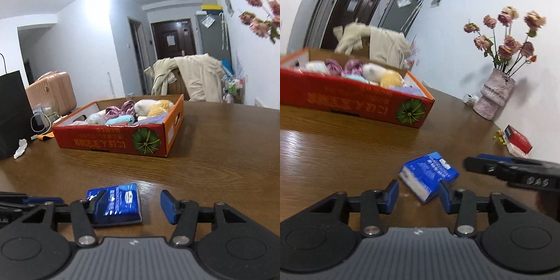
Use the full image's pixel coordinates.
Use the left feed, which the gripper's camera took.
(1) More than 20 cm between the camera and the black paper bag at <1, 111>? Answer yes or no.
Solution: Yes.
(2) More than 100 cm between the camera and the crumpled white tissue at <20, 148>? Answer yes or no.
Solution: No.
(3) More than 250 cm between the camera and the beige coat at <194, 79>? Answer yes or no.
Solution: No.
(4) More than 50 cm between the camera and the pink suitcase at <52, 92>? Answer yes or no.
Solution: Yes.
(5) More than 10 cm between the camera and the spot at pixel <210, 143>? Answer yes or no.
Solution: Yes.
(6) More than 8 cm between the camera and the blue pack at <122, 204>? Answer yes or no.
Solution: Yes.
